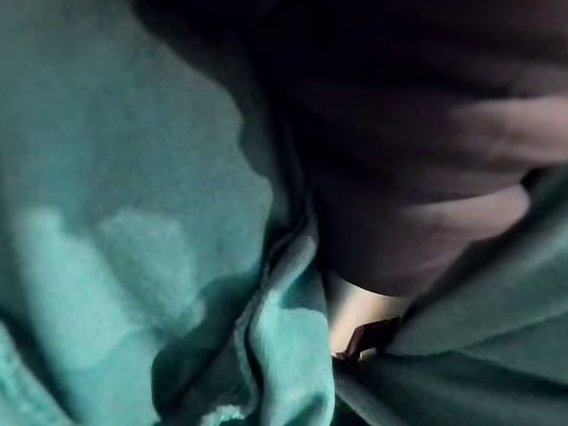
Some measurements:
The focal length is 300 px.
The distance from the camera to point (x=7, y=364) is 75 millimetres.
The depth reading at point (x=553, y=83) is 76 millimetres.
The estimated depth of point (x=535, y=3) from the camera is 67 millimetres.
